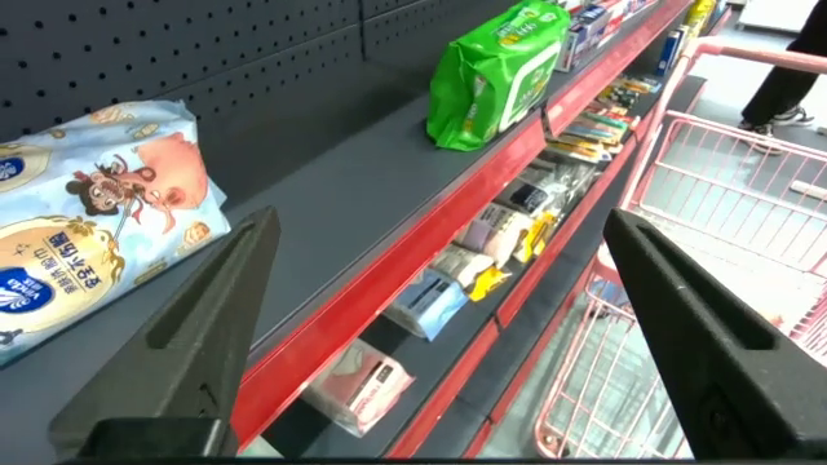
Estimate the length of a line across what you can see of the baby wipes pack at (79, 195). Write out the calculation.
True span ≈ 12.3 cm
Endpoints: (54, 127), (118, 296)
Apparent span = √((118 - 54)² + (296 - 127)²) = 181 px
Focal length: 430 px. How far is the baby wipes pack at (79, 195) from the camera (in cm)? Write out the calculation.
Distance = focal length × true span / apparent span = 430 × 12.3 / 181 = 29.2 cm
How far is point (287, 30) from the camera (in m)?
0.560
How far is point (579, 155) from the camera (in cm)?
117.6
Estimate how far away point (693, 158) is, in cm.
210.4
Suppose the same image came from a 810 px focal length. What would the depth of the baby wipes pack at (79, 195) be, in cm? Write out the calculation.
Distance = focal length × true span / apparent span = 810 × 12.3 / 181 = 55.0 cm
